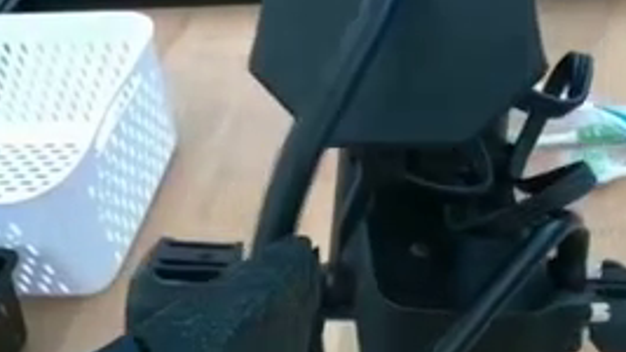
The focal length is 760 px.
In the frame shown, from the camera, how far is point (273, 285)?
0.091 m

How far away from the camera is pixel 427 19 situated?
15.6 centimetres

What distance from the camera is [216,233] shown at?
1.428ft

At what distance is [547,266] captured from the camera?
0.191 m

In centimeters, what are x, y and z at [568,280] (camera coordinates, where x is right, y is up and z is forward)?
(6.5, -2.7, 18.9)

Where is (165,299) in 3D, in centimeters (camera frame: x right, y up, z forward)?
(-4.1, -3.4, 22.5)

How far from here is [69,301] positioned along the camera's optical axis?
419mm

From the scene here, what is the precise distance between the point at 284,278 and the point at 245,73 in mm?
450

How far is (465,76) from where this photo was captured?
155 millimetres

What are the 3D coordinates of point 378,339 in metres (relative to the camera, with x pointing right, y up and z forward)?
(0.017, -0.041, 0.194)

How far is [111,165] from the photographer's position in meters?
0.399

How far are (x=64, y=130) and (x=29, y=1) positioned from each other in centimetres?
17.4

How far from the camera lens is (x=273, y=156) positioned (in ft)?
1.540

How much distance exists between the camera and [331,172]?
1.472 ft

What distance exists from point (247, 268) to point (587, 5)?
49.0 cm

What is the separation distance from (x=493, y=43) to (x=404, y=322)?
0.074 metres

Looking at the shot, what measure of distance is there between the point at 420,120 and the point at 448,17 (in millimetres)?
23
